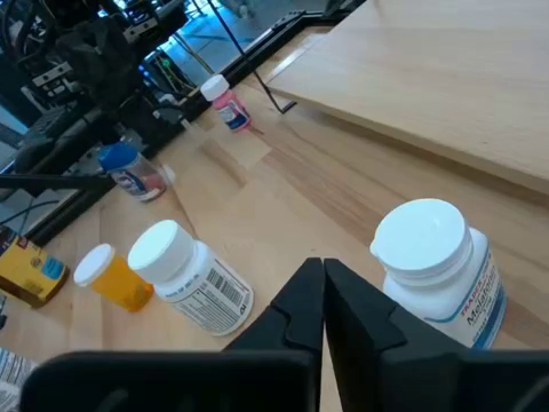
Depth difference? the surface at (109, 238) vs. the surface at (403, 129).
Depth-wise, the surface at (109, 238) exceeds the surface at (403, 129) by 28.1 cm.
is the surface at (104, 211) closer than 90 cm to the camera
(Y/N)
Y
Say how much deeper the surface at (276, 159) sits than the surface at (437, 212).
The distance from the camera to the surface at (276, 159) minus the distance to the surface at (437, 212) comes out to 28.3 cm.
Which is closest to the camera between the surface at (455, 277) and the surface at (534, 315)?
Of the two, the surface at (455, 277) and the surface at (534, 315), the one nearest the camera is the surface at (455, 277).
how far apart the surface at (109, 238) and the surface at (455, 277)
A string stretched from the surface at (109, 238) to the surface at (455, 277) would measure 51.9 cm.
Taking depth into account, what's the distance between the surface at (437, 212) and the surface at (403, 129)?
The surface at (437, 212) and the surface at (403, 129) are 13.5 cm apart.
